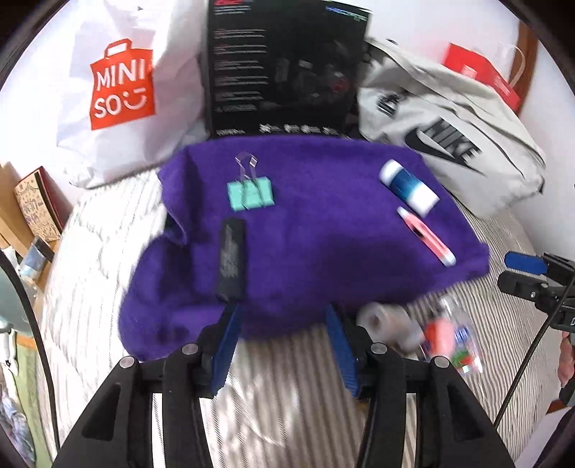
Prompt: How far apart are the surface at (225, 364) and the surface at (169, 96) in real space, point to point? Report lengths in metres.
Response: 0.266m

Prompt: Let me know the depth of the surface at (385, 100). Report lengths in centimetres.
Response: 25.7cm

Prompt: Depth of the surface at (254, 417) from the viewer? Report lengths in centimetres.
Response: 12.2cm

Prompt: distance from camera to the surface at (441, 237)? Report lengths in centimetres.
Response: 22.5cm

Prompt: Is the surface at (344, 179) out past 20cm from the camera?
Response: yes

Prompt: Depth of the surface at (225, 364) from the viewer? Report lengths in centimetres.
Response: 8.2cm

